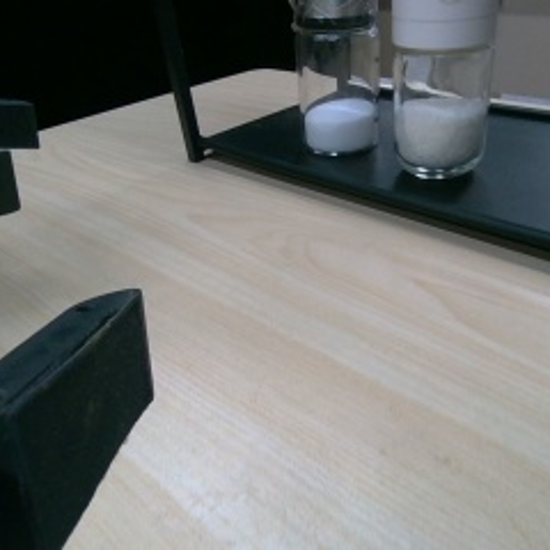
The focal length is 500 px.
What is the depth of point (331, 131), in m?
0.360
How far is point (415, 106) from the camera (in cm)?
30.1
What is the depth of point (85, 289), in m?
0.260
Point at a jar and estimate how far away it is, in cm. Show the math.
Pixel: (335, 26)
Opposite edges: (299, 79), (379, 73)
Apparent size = √((379 − 299)² + (79 − 73)²) = 80 px
Physical size ≈ 5.6 cm
Depth = focal length × physical size ÷ apparent size = 500 × 5.6 ÷ 80 = 35.0 cm
